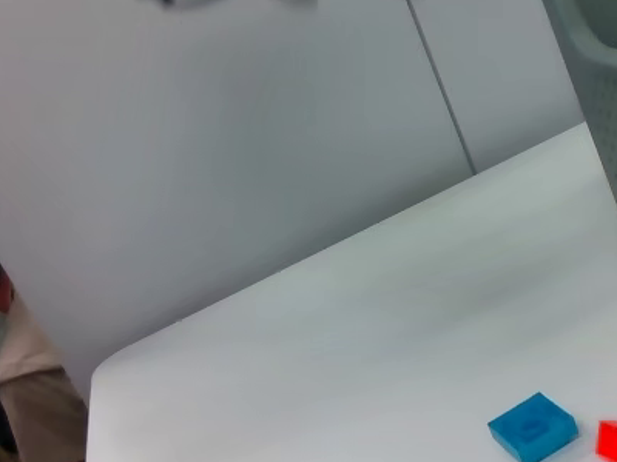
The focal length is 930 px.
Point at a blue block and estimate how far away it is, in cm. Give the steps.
Location: (536, 428)
Edges: (505, 447), (563, 411)
Apparent size = √((563 - 505)² + (447 - 411)²) = 68 px
Real size ≈ 3.3 cm
Depth = focal length · real size / apparent size = 930 · 3.3 / 68 = 45.1 cm
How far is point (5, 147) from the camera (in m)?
0.742
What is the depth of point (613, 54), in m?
0.414
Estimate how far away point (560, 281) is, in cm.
59.4
